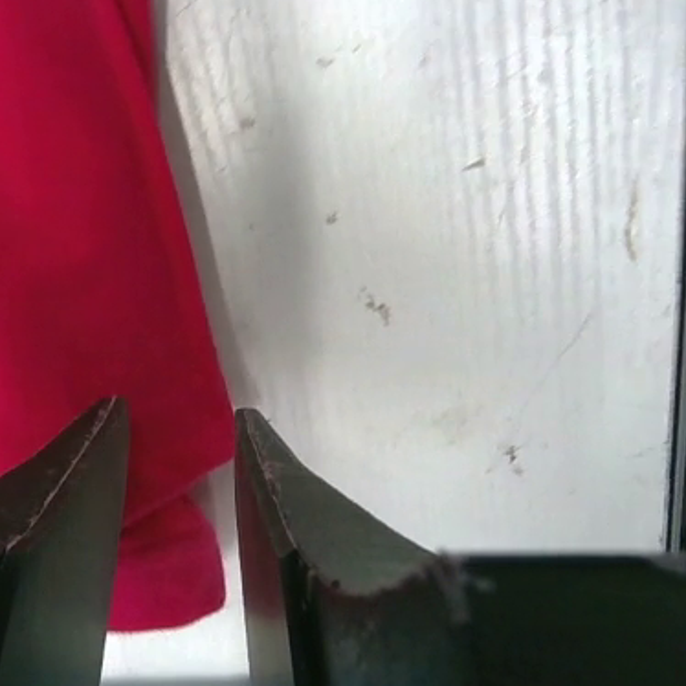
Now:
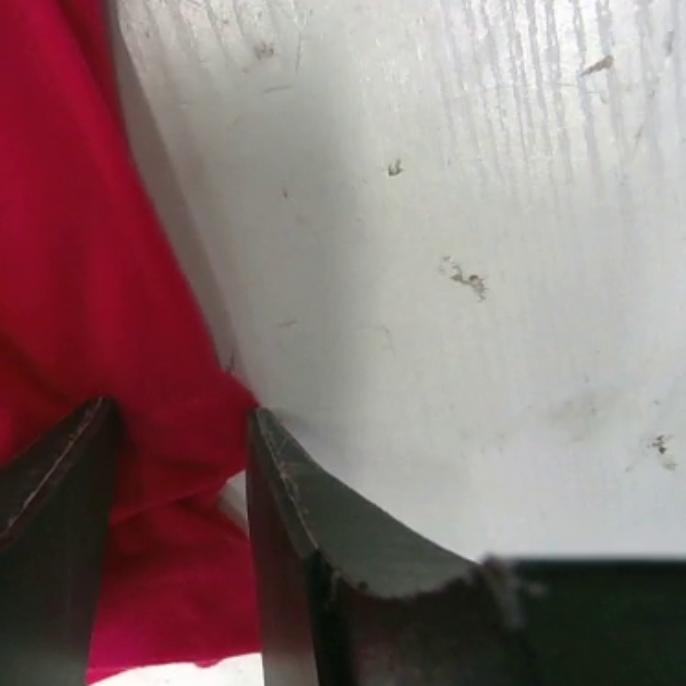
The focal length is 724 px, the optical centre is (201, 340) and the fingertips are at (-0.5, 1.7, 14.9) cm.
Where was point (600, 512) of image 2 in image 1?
[466, 506]
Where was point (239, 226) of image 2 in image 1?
[216, 247]
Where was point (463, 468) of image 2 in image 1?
[365, 459]
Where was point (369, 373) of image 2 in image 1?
[301, 373]
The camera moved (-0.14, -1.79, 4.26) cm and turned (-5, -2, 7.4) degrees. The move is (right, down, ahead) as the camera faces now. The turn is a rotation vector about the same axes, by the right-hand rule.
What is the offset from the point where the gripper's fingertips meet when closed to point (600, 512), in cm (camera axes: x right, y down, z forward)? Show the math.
Same point in image 1: (466, 506)
Lens distortion: small
Corrected for the turn = (466, 506) rotated by (5, 2, -7.4) degrees = (506, 406)
Parallax in y = 406 - 512 = -106 px
Pixels from centre = 406 - 340 = 66 px
Depth = (focal length * move down - pixels from centre * move ahead) / parallax = (724 * (-1.79) - 66 * 4.26) / (-106) = (-1295.96 - 281.16) / (-106) = -1577.12 / (-106) = 14.9 cm
Right of the camera = (x - centre x) * depth / focal length = (600 - 201) * 14.9 / 724 = 8.2 cm
Down from the camera = (y - centre y) * depth / focal length = (512 - 340) * 14.9 / 724 = 3.5 cm
Offset = (right, down, depth) - fingertips = (8.2, 3.5, 14.9) - (-0.5, 1.7, 14.9) = (8.7, 1.8, 0.0) cm
Is that point where the fingertips would close? no
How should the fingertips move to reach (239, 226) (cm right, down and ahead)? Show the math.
Same point in image 1: (216, 247)
Lens distortion: small
Corrected for the turn = (216, 247) rotated by (5, 2, -7.4) degrees = (225, 179)
Parallax in y = 179 - 226 = -47 px
Pixels from centre = 179 - 340 = -161 px
Depth = (focal length * move down - pixels from centre * move ahead) / parallax = (724 * (-1.79) - (-161) * 4.26) / (-47) = (-1295.96 - (-685.86)) / (-47) = -610.1 / (-47) = 13.0 cm
Right of the camera = (x - centre x) * depth / focal length = (239 - 201) * 13.0 / 724 = 0.7 cm
Down from the camera = (y - centre y) * depth / focal length = (226 - 340) * 13.0 / 724 = -2.0 cm
Offset = (right, down, depth) - fingertips = (0.7, -2.0, 13.0) - (-0.5, 1.7, 14.9) = (1.2, -3.7, -1.9) cm
Is that point where the fingertips would close? no
